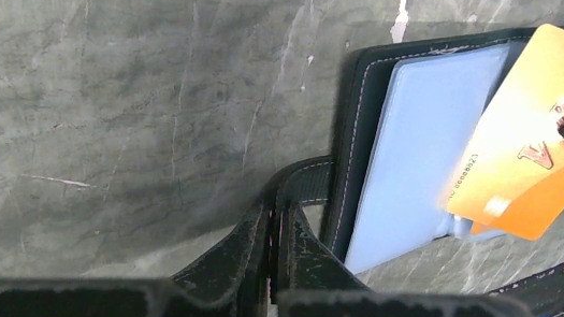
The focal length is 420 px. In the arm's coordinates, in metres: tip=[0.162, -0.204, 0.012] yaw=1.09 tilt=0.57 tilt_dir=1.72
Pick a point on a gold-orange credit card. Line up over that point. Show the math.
Gold-orange credit card: at (518, 176)
Going straight down, the gripper lands at: (289, 198)
Offset right in the image ≈ 0.095 m
Offset up in the image ≈ -0.006 m, ignoring height (the point only appears above the landing spot because of the viewpoint)
Image right, in the arm's axes = (cos(yaw), sin(yaw)) = (cos(1.09), sin(1.09)) = (0.462, 0.887)
Image up, in the arm's axes = (-sin(yaw), cos(yaw)) = (-0.887, 0.462)
Move = offset right × image right + offset up × image up = 0.095 × (0.462, 0.887) + (-0.006) × (-0.887, 0.462) = (0.049, 0.081) m
Goal = tip + move = (0.162, -0.204) + (0.049, 0.081) = (0.211, -0.123) m
Length of the move = √(0.049² + 0.081²) = 0.095 m
Already lined up (within 0.02 m)? 0.095 ≥ 0.02, so no
